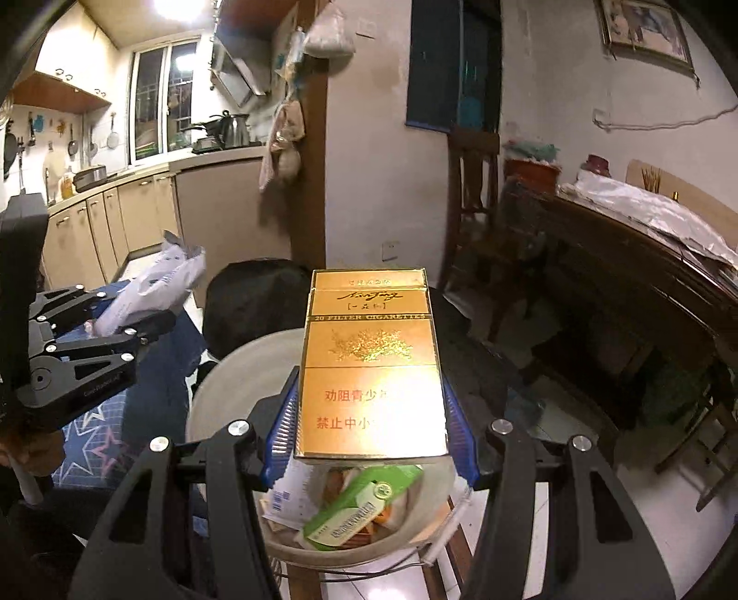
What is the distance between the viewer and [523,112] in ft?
4.166

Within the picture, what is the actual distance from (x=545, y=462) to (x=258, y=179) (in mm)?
1276

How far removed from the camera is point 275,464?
70 millimetres

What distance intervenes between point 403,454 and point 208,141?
182.0 centimetres

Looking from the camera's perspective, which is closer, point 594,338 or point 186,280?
point 186,280

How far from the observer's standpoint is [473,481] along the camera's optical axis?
0.206ft

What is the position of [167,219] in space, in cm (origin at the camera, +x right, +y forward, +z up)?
(-191.6, 204.2, 78.9)

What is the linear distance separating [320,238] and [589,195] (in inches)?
40.97

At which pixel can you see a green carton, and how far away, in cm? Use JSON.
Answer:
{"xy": [365, 503], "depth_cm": 26.0}

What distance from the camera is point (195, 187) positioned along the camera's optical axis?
3.056ft

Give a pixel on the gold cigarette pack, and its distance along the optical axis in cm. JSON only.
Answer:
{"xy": [371, 365], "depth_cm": 10.6}

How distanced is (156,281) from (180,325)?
53.3cm

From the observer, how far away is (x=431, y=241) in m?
1.377

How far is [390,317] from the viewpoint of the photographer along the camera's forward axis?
0.389ft

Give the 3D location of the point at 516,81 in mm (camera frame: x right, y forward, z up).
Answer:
(907, 1179, 1402)

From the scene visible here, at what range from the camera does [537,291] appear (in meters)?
1.343

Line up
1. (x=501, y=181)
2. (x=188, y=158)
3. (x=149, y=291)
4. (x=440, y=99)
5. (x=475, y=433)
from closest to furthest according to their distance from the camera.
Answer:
(x=475, y=433) → (x=149, y=291) → (x=188, y=158) → (x=440, y=99) → (x=501, y=181)

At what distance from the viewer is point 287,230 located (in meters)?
1.260

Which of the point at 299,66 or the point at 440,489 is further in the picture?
the point at 299,66
